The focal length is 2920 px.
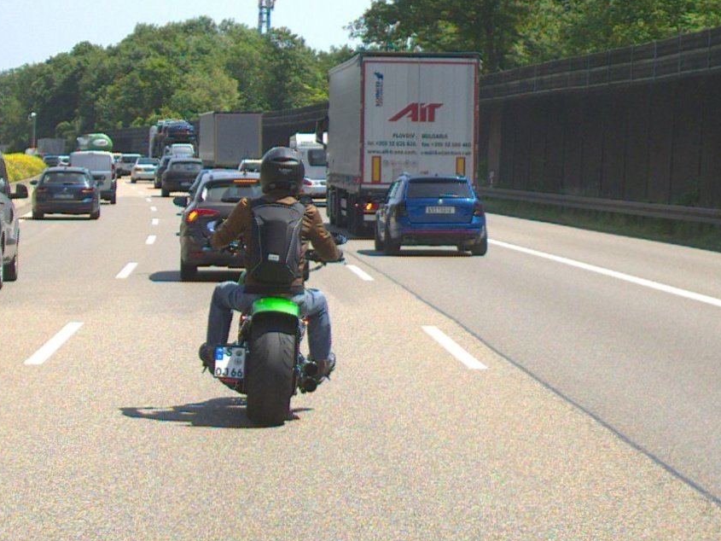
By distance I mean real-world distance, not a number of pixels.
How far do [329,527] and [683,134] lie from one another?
215 ft

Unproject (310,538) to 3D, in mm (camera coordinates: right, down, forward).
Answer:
(-205, 1089, 12026)

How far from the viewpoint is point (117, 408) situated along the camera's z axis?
18.3m

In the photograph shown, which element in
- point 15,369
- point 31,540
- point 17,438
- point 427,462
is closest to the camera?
point 31,540

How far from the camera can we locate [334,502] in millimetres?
13444

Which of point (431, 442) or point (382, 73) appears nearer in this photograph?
point (431, 442)

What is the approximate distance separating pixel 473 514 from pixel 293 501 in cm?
97

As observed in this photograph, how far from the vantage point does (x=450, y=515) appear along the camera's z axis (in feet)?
42.0

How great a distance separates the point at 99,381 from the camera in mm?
20724

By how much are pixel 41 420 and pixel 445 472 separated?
11.7 feet

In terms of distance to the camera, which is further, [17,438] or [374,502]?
[17,438]

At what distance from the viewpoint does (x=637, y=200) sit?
76.0m

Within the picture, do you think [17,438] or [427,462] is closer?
[427,462]

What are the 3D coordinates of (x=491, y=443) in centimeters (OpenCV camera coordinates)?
(73, 95, 1632)

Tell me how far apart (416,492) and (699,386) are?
22.9ft

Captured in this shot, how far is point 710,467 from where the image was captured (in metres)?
15.1

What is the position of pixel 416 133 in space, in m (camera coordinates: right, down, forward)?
(1.21, -2.92, 62.63)

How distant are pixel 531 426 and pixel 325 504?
4369 millimetres

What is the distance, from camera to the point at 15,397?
18969mm

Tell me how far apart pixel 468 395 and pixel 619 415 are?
1490mm

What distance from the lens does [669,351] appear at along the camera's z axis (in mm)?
24639

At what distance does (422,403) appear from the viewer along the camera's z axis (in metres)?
19.0

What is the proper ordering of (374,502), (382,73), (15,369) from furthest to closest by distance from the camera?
(382,73)
(15,369)
(374,502)
